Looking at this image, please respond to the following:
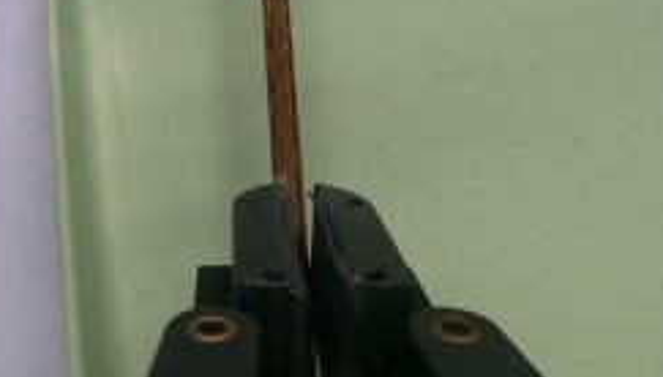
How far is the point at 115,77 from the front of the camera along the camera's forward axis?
0.15 meters

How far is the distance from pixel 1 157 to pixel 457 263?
113 mm

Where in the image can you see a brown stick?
[276, 53]

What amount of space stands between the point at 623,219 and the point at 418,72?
6.2 centimetres

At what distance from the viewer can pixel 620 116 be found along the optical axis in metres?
0.17

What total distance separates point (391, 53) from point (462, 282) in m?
0.07

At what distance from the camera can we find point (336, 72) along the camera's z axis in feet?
0.54

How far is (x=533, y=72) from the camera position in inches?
6.85

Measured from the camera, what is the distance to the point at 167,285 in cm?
12.5

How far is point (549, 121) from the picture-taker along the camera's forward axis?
165 millimetres

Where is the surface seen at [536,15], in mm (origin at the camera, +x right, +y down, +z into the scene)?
(59, -51, 188)

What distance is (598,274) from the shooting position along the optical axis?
0.14 m

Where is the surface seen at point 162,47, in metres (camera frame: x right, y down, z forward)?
(-0.048, -0.040, 0.164)

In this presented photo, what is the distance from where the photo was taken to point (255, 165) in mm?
145

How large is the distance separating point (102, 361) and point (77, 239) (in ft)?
0.09

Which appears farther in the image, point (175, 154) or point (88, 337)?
point (175, 154)

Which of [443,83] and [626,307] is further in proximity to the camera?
[443,83]

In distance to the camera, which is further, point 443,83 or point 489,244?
point 443,83
